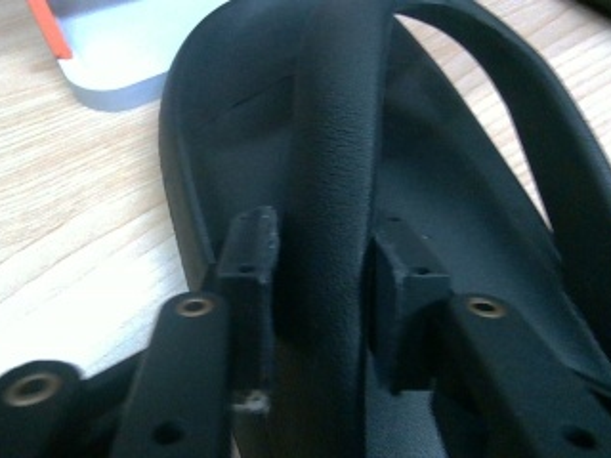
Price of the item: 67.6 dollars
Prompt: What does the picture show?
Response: A robot gripper's fingers are closed around part of a dark, smooth object with a strap-like loop, on a light wood-grain surface.

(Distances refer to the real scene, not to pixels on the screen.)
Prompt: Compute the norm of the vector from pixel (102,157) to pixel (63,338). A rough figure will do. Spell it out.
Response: Seventy-five millimetres.

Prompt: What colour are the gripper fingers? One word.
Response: Black

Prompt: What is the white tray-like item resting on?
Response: A light wood-grain surface

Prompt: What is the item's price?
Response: The item's price is 67.6 dollars.

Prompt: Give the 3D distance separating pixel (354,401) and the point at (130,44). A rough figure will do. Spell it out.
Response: One hundred eighty-four millimetres.

